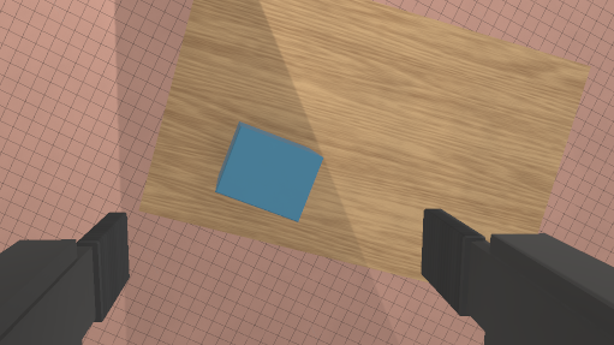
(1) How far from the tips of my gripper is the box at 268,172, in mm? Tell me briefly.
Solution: Estimated at 151 mm.
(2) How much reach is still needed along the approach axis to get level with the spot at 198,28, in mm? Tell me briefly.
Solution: Around 214 mm to go.
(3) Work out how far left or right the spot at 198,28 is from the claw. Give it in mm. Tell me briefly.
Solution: My estimate is 53 mm to the left.
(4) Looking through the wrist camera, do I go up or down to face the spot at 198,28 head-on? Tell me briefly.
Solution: Shift up, then it points at the spot at 198,28.
